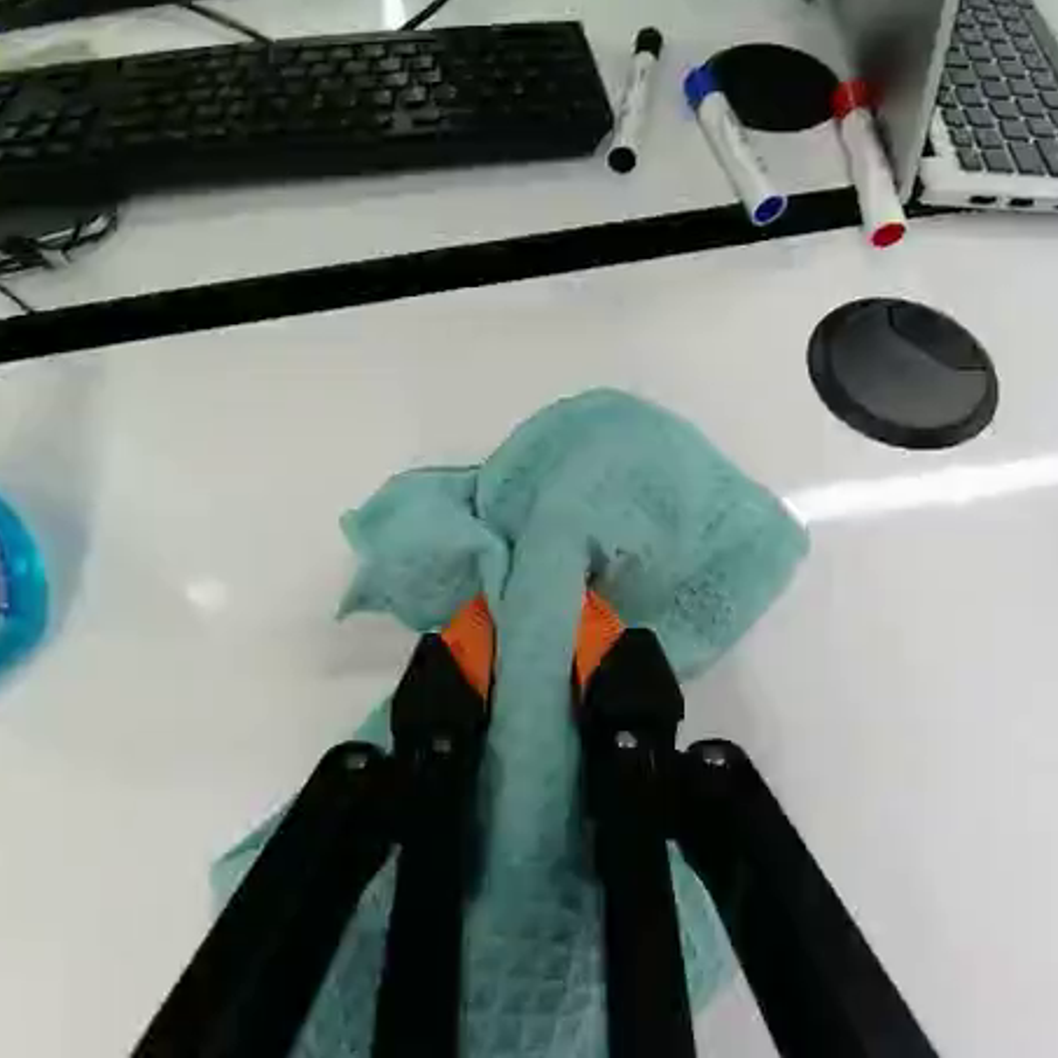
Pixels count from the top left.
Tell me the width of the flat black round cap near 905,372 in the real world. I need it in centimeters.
9.1
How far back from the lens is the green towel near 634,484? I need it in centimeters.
17.8
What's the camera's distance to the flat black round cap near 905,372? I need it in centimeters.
27.1
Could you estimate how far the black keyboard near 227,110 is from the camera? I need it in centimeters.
31.4
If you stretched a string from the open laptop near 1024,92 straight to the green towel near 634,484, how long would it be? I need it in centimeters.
39.2
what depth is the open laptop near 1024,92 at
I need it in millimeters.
326
